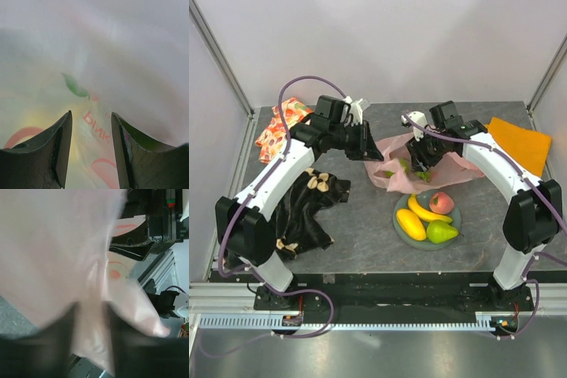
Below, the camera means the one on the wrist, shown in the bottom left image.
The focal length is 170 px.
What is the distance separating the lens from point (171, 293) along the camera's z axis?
0.54m

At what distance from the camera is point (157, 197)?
0.17m

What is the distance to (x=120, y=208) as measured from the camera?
0.21 metres

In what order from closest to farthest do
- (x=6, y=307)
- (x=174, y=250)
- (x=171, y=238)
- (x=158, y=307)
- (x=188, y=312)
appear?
(x=171, y=238)
(x=6, y=307)
(x=188, y=312)
(x=158, y=307)
(x=174, y=250)

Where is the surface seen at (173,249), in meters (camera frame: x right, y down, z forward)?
(0.365, -0.158, 0.766)

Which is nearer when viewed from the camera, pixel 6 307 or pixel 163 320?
pixel 6 307

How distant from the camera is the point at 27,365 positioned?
0.220ft

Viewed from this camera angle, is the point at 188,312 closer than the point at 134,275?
Yes

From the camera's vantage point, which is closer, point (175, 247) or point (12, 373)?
point (12, 373)

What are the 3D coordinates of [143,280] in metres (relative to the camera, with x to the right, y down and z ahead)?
(0.188, -0.013, 0.639)

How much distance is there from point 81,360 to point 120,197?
42.0cm

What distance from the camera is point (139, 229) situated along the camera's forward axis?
173 millimetres

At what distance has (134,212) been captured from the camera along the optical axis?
0.22 meters

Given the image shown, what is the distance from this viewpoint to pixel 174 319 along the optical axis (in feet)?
2.67

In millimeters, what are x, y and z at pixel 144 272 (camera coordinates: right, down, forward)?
(191, -44, 638)

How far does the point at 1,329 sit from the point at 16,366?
303mm

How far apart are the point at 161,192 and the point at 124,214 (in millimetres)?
73

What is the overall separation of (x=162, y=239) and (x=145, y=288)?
502 mm

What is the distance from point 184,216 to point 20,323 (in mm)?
333

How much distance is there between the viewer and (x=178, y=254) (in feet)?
2.51

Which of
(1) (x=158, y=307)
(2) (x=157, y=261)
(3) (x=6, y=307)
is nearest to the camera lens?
(3) (x=6, y=307)

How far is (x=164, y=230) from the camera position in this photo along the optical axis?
0.15 metres

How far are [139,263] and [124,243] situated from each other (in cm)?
43.0
